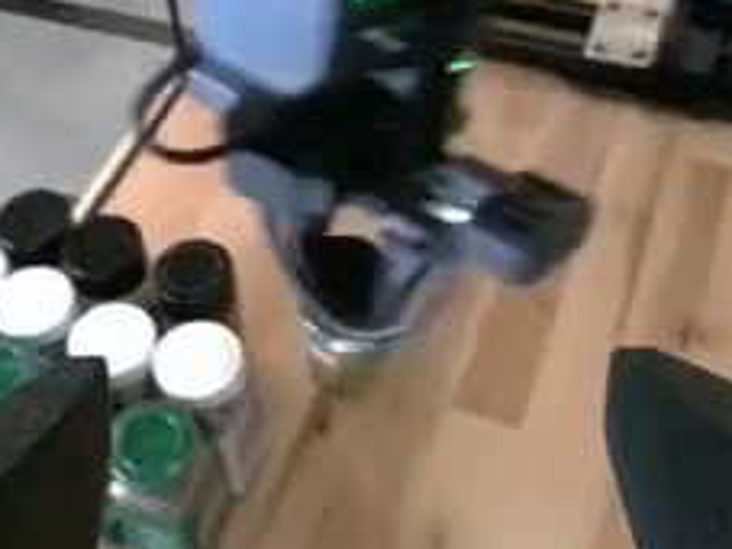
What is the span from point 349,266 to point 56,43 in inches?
72.30

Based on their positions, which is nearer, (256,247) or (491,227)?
(491,227)

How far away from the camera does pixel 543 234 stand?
393 mm

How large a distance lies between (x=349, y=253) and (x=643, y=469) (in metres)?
0.388

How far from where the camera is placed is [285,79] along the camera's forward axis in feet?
1.079

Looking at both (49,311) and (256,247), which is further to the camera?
(256,247)

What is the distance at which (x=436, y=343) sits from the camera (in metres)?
0.701

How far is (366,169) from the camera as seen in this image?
38.1 centimetres

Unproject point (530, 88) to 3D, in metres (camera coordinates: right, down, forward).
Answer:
(0.130, -0.151, 0.857)

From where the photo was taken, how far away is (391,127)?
383mm

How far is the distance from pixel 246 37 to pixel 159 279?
0.788ft

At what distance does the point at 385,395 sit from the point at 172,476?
0.718 ft

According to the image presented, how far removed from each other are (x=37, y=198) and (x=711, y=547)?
542 millimetres

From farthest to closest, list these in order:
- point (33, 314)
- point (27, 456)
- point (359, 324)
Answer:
point (33, 314) → point (359, 324) → point (27, 456)

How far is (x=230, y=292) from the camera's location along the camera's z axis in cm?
56.1

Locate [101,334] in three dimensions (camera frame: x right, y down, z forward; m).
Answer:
(-0.135, 0.030, 0.523)

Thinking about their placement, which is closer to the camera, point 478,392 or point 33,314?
point 33,314

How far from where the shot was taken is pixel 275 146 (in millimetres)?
377

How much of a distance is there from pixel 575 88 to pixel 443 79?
1.611 ft

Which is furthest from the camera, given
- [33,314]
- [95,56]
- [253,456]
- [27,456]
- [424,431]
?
[95,56]

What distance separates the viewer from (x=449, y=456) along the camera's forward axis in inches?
25.59

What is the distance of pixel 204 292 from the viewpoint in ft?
1.787

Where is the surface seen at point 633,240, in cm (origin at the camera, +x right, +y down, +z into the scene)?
(18.5, -2.5, 75.6)
